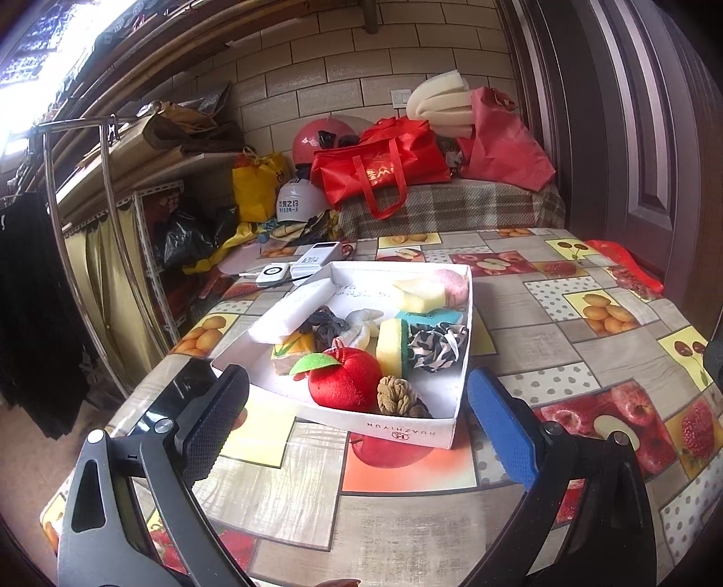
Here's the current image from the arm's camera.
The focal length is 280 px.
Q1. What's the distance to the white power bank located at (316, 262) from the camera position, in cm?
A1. Approximately 51.9 cm.

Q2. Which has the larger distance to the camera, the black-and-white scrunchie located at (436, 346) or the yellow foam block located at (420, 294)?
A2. The yellow foam block, by depth.

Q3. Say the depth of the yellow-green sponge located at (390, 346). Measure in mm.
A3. Maybe 257 mm.

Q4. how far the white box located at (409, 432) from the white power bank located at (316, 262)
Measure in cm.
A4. It comes to 38.7 cm.

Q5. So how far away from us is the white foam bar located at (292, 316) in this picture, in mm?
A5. Approximately 266 mm.

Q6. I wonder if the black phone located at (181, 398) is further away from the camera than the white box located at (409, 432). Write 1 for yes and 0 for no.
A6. 1

